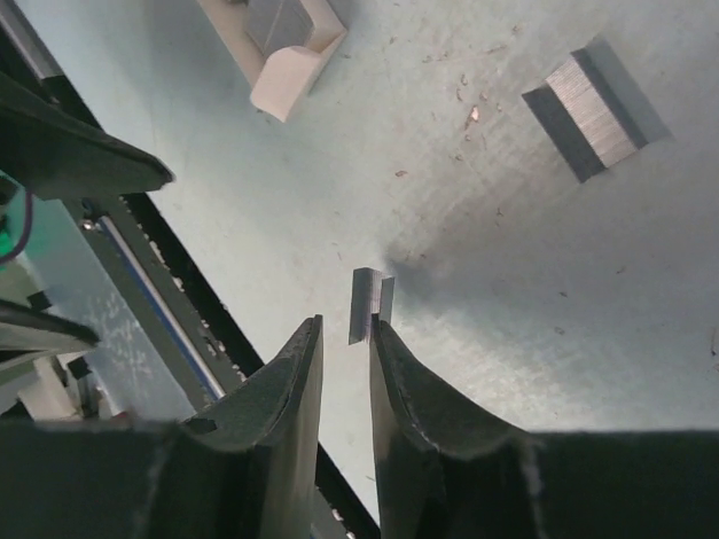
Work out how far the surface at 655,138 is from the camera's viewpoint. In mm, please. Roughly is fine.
93 mm, roughly.
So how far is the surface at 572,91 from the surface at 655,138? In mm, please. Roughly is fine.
approx 18 mm
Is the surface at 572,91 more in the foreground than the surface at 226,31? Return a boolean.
True
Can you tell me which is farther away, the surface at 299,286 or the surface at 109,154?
The surface at 299,286 is farther.
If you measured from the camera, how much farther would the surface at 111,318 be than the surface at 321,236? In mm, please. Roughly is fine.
My estimate is 287 mm.
